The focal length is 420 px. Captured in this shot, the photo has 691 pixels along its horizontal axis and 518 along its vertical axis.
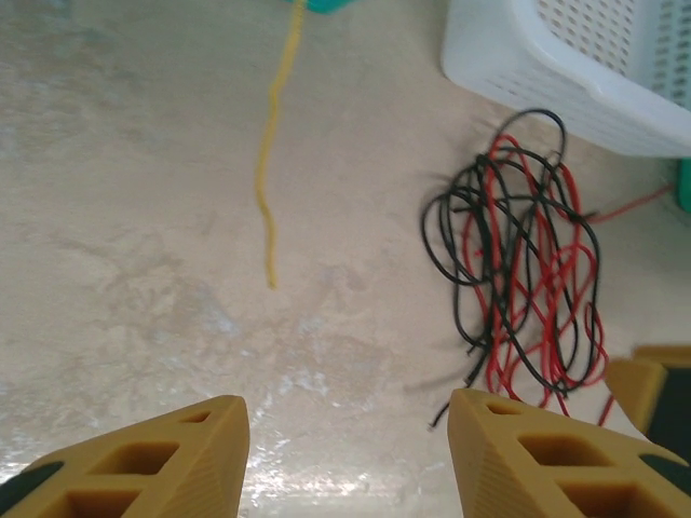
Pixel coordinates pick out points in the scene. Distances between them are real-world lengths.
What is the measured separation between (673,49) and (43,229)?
46.1cm

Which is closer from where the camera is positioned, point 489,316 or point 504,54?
point 504,54

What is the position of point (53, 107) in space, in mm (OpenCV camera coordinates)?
(-140, -72, 202)

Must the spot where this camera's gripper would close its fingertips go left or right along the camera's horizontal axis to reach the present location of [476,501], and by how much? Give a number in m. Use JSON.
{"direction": "right", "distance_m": 0.024}

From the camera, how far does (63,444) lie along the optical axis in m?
0.200

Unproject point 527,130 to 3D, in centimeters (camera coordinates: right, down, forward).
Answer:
(14.1, -9.5, 31.6)

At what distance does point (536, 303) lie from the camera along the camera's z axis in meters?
0.316

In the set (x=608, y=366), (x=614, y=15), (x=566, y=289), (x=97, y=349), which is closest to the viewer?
(x=97, y=349)

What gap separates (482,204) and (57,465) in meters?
0.266

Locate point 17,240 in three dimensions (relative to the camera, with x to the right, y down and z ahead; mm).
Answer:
(-152, -8, 196)

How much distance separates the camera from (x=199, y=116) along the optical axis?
228 millimetres

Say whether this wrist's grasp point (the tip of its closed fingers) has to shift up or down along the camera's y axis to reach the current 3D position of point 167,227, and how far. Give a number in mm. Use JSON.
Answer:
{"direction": "up", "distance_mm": 50}

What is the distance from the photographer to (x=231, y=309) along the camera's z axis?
0.232 metres

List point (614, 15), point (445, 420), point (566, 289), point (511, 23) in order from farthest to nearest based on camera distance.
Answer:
point (614, 15), point (566, 289), point (445, 420), point (511, 23)

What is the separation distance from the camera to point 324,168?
0.835 feet

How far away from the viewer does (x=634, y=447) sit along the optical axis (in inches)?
2.54

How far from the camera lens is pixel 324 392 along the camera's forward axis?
0.823ft

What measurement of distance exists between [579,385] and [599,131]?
0.616 feet

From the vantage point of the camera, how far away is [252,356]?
0.235 metres

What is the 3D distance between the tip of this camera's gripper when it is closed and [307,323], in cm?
15.6

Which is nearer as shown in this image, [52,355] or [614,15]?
[52,355]

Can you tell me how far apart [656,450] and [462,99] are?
0.893ft

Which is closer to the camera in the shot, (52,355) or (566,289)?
(52,355)

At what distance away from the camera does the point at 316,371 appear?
0.249 metres

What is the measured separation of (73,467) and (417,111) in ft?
0.881

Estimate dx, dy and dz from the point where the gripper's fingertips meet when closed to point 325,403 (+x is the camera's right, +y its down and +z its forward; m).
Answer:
(-0.010, 0.053, 0.157)

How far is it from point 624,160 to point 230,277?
34.3 cm
